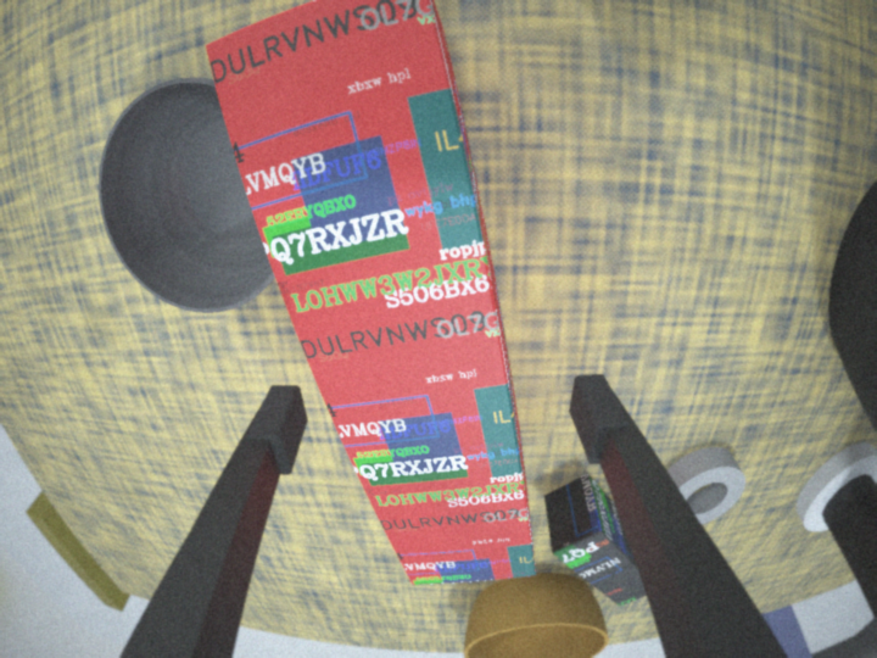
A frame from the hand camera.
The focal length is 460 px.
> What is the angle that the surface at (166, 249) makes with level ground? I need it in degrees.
70
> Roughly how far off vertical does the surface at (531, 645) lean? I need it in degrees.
11
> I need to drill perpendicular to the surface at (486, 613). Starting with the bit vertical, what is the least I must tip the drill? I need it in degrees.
83
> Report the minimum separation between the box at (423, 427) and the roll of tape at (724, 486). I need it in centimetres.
10.7
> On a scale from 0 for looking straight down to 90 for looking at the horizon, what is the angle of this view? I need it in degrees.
28
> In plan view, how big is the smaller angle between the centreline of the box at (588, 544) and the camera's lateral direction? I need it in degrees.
50
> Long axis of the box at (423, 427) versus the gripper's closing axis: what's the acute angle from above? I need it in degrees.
79
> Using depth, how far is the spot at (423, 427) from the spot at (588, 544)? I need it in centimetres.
16.0
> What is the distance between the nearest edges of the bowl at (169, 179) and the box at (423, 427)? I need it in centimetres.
0.5
